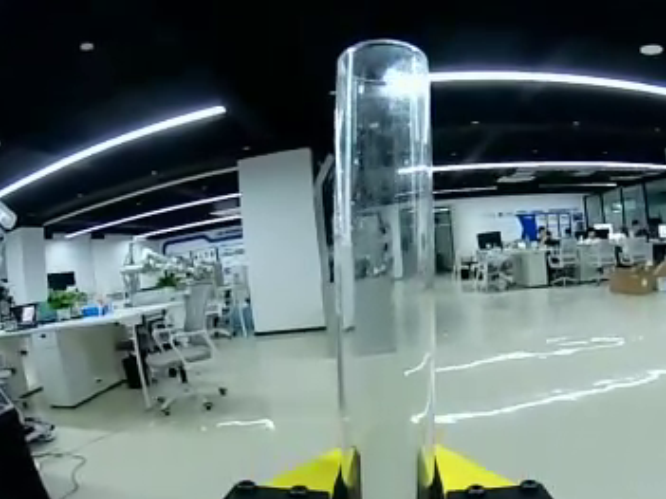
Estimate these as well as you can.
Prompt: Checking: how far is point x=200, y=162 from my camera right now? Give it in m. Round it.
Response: About 5.2 meters from the camera.

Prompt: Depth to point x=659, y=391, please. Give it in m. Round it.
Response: 1.8 meters.

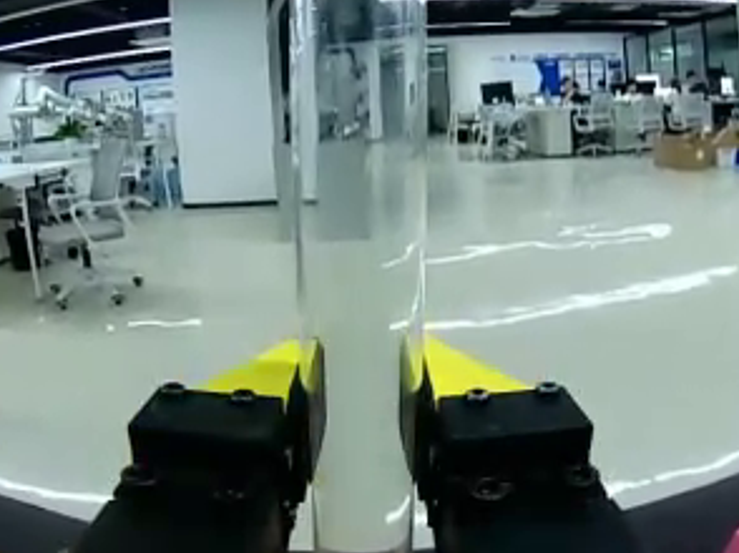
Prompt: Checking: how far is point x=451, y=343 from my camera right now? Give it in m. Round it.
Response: About 2.2 meters from the camera.

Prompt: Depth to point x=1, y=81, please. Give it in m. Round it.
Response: 4.8 meters.

